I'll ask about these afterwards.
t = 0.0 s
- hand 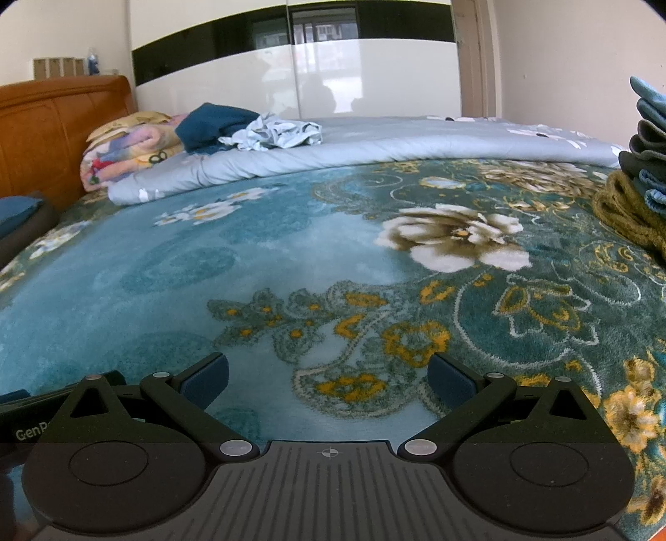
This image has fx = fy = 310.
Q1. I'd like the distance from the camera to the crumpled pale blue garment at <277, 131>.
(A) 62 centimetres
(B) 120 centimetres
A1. (A) 62 centimetres

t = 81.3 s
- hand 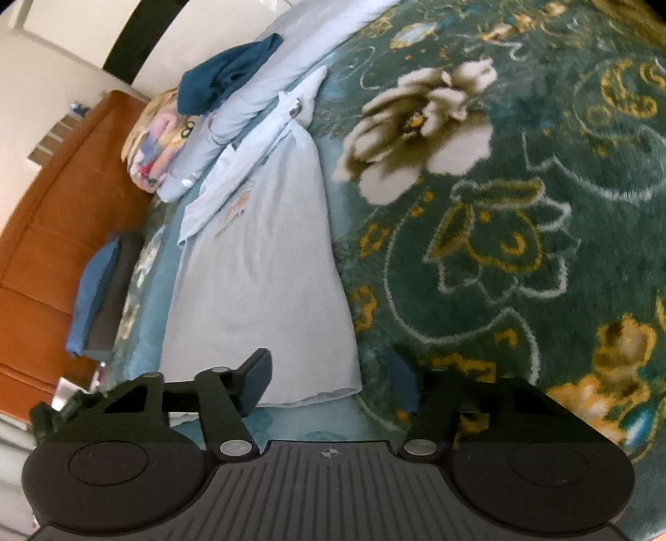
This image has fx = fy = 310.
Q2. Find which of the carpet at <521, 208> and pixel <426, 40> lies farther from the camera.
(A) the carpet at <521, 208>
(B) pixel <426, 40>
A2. (B) pixel <426, 40>

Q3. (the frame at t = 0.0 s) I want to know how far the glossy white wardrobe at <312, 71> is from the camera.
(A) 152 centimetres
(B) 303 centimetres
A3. (A) 152 centimetres

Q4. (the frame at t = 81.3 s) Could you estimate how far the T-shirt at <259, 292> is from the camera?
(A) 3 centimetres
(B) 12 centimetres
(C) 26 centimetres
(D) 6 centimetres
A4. (C) 26 centimetres

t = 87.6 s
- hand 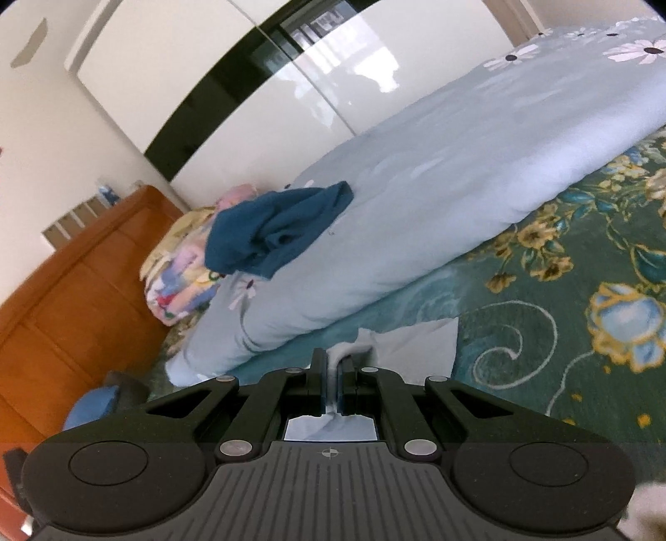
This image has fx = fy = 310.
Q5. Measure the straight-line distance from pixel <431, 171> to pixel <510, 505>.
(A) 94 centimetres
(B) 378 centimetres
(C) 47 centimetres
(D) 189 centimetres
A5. (C) 47 centimetres

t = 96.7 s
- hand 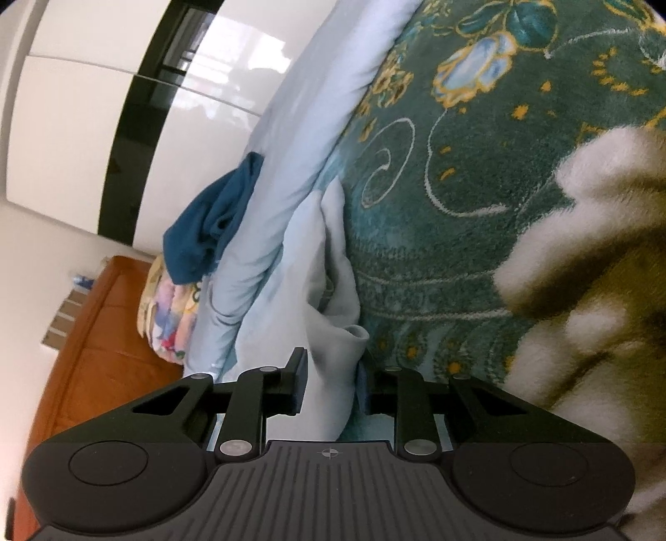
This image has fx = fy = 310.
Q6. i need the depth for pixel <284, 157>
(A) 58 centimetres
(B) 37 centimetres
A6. (B) 37 centimetres

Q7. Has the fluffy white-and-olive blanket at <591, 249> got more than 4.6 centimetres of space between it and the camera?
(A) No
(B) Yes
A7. (B) Yes

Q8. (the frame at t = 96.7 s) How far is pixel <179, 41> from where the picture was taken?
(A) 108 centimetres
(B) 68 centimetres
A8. (A) 108 centimetres

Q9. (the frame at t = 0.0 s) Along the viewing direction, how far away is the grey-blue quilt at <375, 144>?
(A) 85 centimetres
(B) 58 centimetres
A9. (B) 58 centimetres

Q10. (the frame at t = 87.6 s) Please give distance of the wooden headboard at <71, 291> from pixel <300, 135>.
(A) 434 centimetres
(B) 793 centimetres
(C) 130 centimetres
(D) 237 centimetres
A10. (C) 130 centimetres

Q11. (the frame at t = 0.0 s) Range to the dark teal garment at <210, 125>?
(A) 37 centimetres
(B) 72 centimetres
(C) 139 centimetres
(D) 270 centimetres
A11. (B) 72 centimetres

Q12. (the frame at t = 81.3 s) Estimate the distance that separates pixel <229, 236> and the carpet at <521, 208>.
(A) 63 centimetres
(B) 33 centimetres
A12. (B) 33 centimetres

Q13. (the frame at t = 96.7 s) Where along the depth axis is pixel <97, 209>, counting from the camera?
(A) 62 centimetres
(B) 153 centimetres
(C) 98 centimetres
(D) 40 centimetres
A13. (B) 153 centimetres

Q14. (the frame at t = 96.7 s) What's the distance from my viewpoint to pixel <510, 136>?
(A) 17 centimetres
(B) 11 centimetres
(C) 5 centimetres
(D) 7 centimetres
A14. (B) 11 centimetres

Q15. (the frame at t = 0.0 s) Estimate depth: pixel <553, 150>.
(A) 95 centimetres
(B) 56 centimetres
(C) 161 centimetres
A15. (B) 56 centimetres

